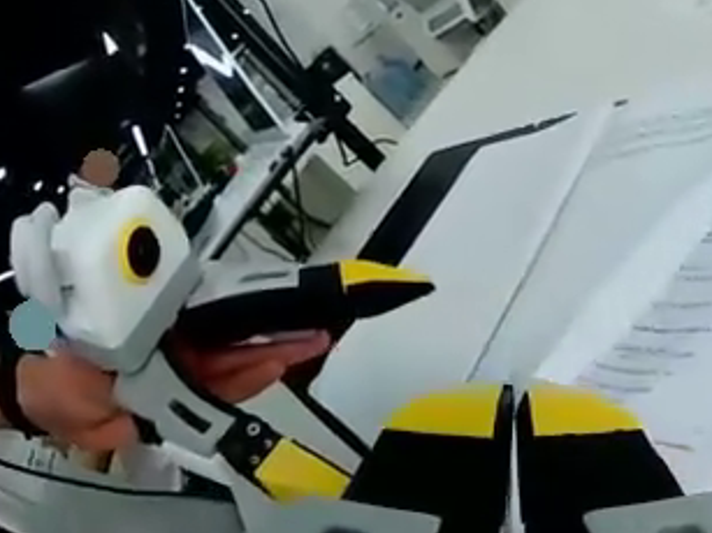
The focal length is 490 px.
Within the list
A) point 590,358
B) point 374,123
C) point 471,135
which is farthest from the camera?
point 374,123

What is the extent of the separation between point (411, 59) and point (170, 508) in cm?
420.1

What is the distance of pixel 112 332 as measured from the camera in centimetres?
19.6

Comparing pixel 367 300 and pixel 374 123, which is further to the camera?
pixel 374 123

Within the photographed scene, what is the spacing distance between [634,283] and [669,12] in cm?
32.7

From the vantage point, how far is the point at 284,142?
62.2 cm

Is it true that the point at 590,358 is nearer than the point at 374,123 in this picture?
Yes

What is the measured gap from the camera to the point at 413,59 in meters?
3.998

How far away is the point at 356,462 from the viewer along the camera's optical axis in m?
0.318

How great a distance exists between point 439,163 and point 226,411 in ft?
1.371

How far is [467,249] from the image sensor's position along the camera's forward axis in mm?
371

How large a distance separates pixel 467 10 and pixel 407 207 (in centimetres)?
288.0

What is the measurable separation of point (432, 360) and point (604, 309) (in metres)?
0.125

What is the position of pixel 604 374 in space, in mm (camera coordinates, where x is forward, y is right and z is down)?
(195, 106, 52)

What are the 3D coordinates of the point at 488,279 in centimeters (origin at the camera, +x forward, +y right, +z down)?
(32.2, 8.8, 0.9)

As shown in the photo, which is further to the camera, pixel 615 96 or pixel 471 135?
pixel 471 135

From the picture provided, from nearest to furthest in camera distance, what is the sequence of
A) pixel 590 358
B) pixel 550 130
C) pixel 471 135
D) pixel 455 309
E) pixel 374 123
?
1. pixel 590 358
2. pixel 455 309
3. pixel 550 130
4. pixel 471 135
5. pixel 374 123

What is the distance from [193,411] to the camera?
20.1cm

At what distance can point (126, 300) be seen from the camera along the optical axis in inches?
7.88

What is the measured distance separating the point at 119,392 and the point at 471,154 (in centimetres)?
40.7

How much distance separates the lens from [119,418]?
254 millimetres

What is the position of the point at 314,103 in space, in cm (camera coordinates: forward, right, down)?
(72.5, -7.2, -24.5)

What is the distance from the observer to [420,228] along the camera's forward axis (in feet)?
1.533
